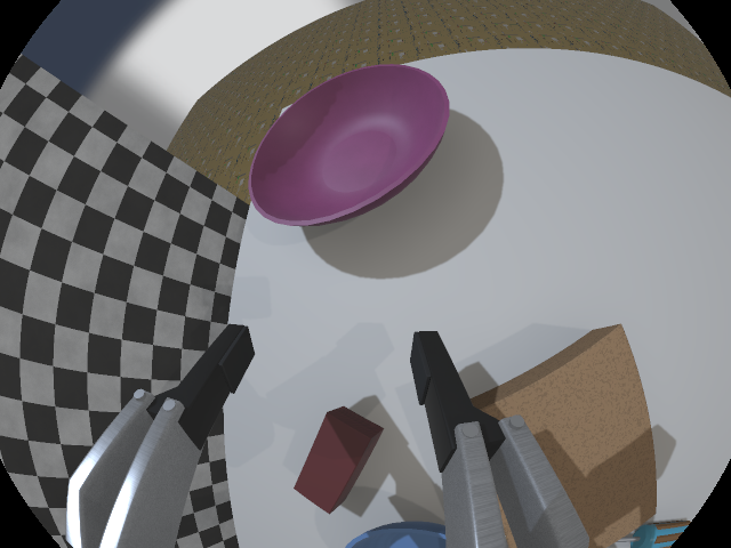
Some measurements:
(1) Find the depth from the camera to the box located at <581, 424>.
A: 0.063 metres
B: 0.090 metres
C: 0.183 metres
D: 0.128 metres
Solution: A
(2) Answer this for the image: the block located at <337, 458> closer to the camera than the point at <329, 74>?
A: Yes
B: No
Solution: A
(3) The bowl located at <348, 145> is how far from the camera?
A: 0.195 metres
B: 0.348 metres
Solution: A
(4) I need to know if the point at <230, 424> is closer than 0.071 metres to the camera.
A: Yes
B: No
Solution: B
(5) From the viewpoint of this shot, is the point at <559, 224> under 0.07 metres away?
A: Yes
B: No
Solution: B
